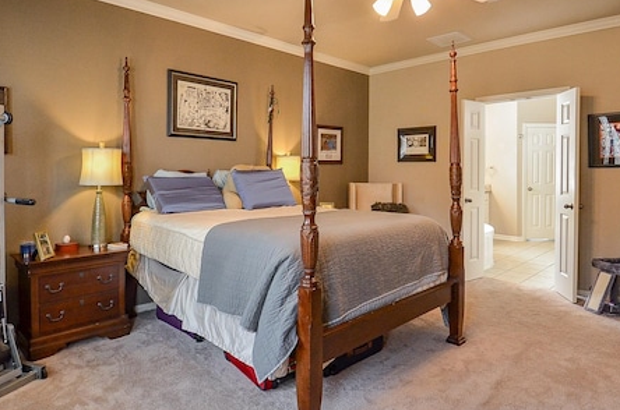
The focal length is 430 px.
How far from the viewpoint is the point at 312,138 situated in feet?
6.58

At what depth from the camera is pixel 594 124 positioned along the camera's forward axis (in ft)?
13.6

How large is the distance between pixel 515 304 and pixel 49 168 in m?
4.21

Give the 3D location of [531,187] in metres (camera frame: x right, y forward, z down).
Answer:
(4.08, 7.72, -0.32)

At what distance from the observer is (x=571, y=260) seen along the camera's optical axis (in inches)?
161

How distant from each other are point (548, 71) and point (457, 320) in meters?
3.02

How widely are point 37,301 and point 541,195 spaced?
306 inches

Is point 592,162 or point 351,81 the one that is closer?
point 592,162

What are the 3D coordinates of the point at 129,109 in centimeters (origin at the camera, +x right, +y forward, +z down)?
(-153, 368, -82)

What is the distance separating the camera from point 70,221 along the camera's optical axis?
11.5 feet

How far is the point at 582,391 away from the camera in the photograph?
239 cm

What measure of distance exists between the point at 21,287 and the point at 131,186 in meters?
1.11

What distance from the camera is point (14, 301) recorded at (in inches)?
127

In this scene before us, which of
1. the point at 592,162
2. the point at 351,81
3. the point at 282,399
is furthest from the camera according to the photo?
the point at 351,81

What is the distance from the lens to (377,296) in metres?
2.50

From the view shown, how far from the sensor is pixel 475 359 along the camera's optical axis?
2.83 meters

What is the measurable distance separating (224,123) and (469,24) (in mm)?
2674

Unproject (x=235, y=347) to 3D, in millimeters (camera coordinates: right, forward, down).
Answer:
(-416, 2438, 804)

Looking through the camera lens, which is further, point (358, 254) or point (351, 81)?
point (351, 81)

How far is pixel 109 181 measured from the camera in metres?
3.34

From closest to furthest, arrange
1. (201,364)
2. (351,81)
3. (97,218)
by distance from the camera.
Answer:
1. (201,364)
2. (97,218)
3. (351,81)

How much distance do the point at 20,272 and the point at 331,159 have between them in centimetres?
363

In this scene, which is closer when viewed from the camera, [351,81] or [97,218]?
[97,218]
